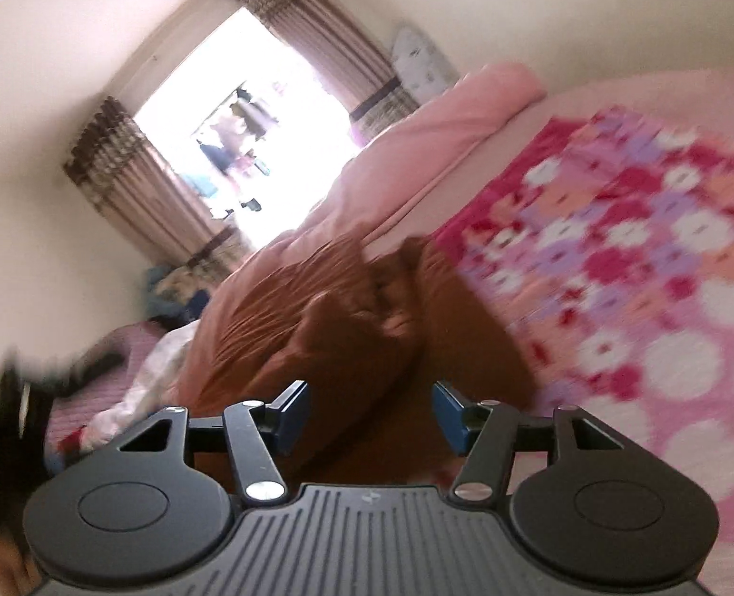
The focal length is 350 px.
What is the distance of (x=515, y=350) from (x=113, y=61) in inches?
129.85

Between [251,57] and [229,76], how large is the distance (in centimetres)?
26.3

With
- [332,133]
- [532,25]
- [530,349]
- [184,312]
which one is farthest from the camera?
[332,133]

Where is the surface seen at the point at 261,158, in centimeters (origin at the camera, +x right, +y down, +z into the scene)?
(-93.0, -124.3, 290.3)

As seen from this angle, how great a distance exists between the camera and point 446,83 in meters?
1.963

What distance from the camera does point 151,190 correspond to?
7.341 ft

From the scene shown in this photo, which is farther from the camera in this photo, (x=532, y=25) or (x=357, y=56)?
(x=357, y=56)

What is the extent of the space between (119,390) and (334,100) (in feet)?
7.454

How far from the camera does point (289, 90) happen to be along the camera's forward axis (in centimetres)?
257.2

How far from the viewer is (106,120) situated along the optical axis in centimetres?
202.7

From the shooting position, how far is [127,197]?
88.85 inches

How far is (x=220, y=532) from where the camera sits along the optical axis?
0.043 metres

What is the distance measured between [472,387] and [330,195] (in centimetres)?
79.6

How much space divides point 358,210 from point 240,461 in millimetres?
780

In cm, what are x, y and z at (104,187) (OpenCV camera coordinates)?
(-213.9, -91.1, 223.7)

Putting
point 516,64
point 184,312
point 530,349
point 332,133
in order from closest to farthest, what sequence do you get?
1. point 530,349
2. point 516,64
3. point 184,312
4. point 332,133

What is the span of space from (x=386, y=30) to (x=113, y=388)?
289.9 centimetres

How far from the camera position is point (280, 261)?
86.6cm

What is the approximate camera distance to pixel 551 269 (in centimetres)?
27.0

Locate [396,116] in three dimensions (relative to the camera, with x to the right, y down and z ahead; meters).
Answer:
(0.204, -1.257, 2.238)

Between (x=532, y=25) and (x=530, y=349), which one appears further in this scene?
(x=532, y=25)

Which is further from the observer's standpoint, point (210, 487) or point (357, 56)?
point (357, 56)

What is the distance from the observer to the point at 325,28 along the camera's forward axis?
1.976 m
